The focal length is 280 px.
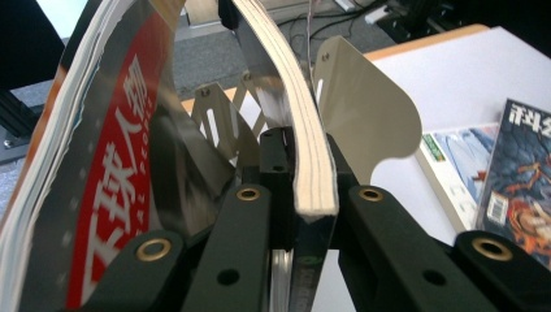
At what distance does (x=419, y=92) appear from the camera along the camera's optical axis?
0.49 metres

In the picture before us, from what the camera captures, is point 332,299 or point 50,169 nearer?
point 50,169

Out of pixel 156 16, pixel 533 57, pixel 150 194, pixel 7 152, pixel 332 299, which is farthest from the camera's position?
pixel 7 152

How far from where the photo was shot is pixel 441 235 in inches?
13.70

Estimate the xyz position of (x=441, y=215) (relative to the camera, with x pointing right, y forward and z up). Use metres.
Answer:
(0.216, 0.363, -0.077)

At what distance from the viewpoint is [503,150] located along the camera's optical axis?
1.285ft

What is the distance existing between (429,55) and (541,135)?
0.783 ft

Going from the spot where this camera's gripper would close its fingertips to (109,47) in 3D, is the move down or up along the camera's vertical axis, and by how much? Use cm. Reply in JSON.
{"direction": "up", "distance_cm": 4.8}

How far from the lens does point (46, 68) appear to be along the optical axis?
3.658ft

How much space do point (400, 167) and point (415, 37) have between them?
5.309 ft

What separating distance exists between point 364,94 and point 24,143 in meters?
1.47

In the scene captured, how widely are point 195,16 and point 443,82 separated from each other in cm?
169.8

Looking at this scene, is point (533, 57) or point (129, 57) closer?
point (129, 57)

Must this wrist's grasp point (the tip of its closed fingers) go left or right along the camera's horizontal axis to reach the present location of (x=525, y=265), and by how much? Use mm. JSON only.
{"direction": "right", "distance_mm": 39}

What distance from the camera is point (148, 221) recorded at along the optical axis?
0.451 feet

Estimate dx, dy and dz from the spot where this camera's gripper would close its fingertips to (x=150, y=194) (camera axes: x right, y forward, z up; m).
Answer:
(-0.075, 0.035, -0.018)

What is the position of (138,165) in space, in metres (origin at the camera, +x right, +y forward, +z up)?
(-0.067, 0.138, -0.005)

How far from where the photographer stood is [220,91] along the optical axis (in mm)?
274

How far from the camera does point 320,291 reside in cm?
31.1

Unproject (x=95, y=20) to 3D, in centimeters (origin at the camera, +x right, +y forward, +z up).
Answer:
(-7.7, 12.0, 5.8)

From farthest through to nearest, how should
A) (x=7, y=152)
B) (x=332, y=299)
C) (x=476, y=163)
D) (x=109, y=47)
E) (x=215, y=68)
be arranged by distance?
1. (x=215, y=68)
2. (x=7, y=152)
3. (x=476, y=163)
4. (x=332, y=299)
5. (x=109, y=47)

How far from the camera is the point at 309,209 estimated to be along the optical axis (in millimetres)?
65

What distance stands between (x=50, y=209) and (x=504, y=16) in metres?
1.82

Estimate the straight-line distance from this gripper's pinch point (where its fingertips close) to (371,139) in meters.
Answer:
0.22

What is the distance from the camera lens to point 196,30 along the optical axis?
5.611 feet

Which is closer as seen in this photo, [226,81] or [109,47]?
[109,47]
